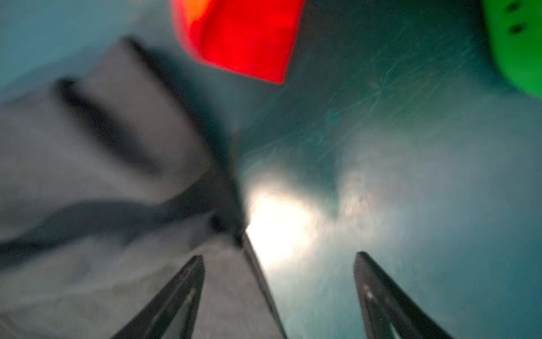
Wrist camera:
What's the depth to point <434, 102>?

0.10 metres

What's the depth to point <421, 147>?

0.10 metres

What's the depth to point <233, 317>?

0.15 metres

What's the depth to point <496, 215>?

0.11 metres

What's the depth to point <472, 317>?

0.13 metres

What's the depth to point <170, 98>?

0.10 metres

